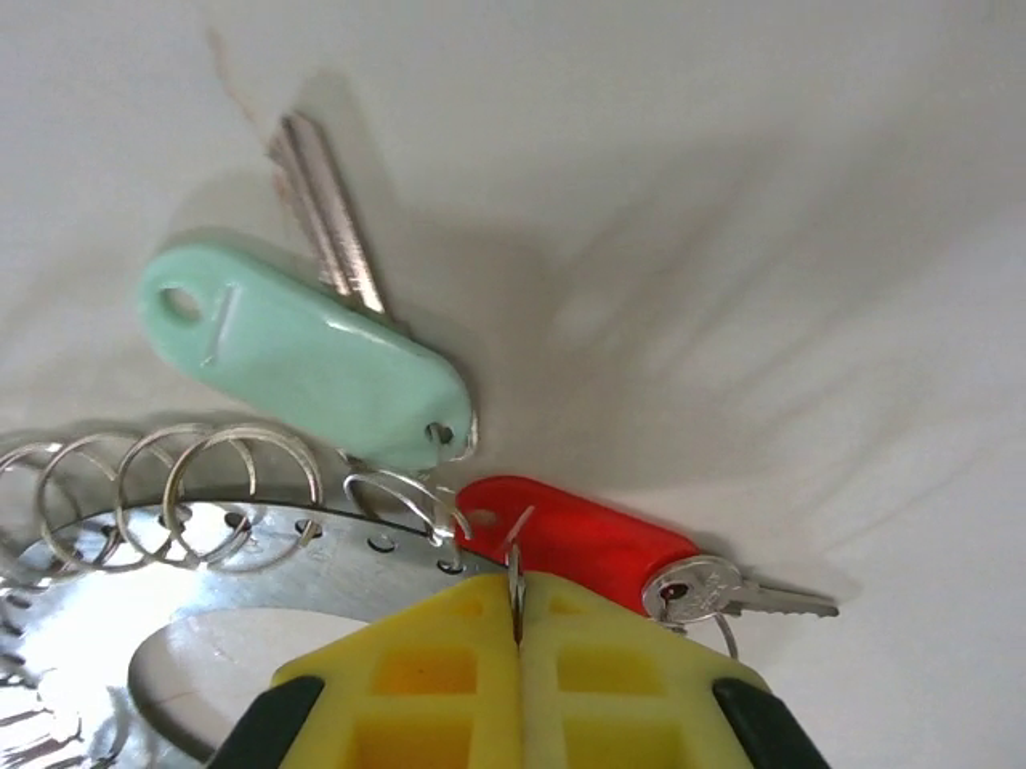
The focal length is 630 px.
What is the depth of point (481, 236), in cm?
7.9
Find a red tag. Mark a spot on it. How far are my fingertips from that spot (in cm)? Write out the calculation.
Where the fingertips would meet: at (518, 609), depth ≈ 9.4 cm
Red tag: at (579, 540), depth ≈ 10.6 cm
Forward = object depth − fingertip depth = 10.6 − 9.4 = 1.2 cm
Right of the fingertips ≈ 1.0 cm
Down from the fingertips ≈ -0.7 cm
Total distance = √(forward² + right² + down²) = √(1.2² + 1.0² + (-0.7)²) = 1.7 cm
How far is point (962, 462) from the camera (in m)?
0.10
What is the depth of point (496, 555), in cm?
10.7
